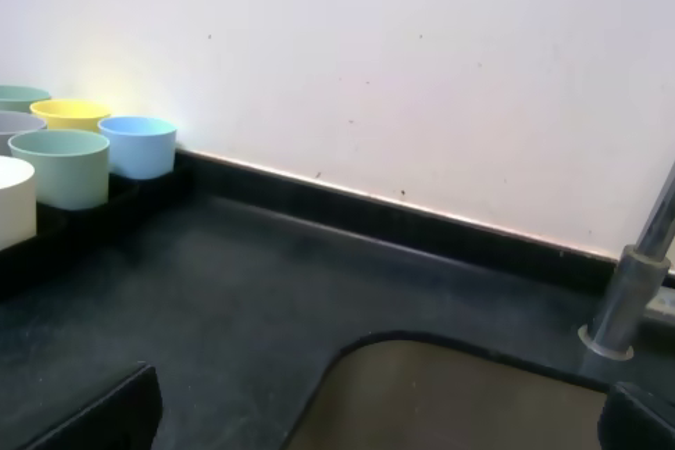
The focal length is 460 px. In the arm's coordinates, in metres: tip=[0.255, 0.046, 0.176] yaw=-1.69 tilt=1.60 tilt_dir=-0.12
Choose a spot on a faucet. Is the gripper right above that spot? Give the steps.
Faucet: at (639, 302)
Spot straight below the gripper: below the picture
Gap right in the picture ≈ 0.230 m
Gap up in the picture ≈ 0.246 m
Picture right, in the arm's axes = (cos(yaw), sin(yaw)) = (cos(-1.69), sin(-1.69)) = (-0.119, -0.993)
Picture up, in the arm's axes = (-sin(yaw), cos(yaw)) = (0.993, -0.119)
Move = gap right × picture right + gap up × picture up = 0.230 × (-0.119, -0.993) + 0.246 × (0.993, -0.119) = (0.217, -0.258) m
New position = tip + move = (0.255, 0.046) + (0.217, -0.258) = (0.472, -0.212) m
Length of the move = √(0.217² + (-0.258)²) = 0.337 m
Lined up (within 0.02 m)? 0.337 ≥ 0.02, so no
